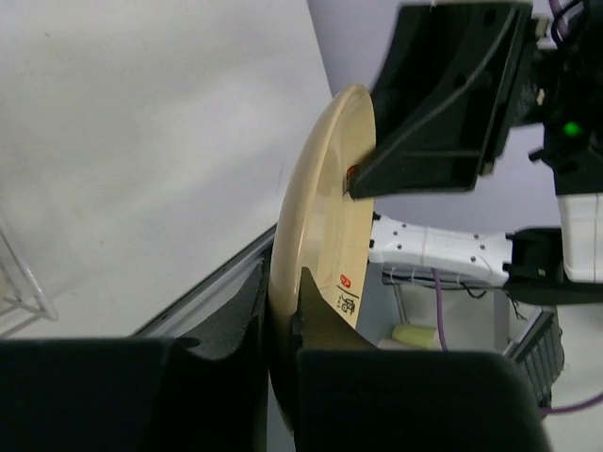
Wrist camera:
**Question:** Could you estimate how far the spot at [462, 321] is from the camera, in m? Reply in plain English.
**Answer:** The z-distance from the camera to the spot at [462, 321] is 1.045 m.

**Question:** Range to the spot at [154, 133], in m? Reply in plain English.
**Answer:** The spot at [154, 133] sits 0.451 m from the camera.

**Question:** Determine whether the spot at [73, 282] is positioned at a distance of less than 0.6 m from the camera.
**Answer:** yes

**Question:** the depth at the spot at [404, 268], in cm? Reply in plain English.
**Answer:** The spot at [404, 268] lies at roughly 92.6 cm from the camera.

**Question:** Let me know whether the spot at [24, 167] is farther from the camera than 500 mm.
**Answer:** no

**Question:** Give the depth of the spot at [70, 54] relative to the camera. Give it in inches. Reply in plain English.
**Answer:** Measured from the camera, the spot at [70, 54] is 14.9 in away.

